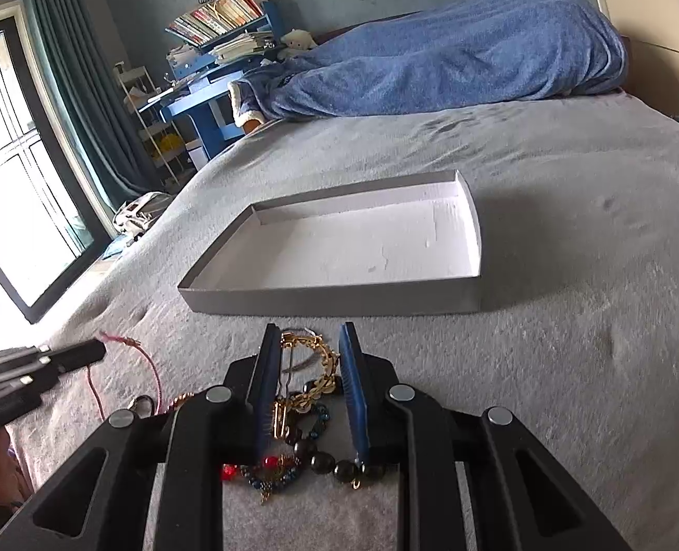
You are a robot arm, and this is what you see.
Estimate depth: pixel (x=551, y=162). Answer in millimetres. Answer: 385mm
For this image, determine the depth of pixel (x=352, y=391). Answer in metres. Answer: 0.089m
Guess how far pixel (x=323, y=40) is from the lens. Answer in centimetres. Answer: 139.1cm
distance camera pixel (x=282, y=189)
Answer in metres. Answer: 0.569m
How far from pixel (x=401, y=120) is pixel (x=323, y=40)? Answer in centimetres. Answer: 108.0cm
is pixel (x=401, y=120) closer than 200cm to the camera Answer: Yes
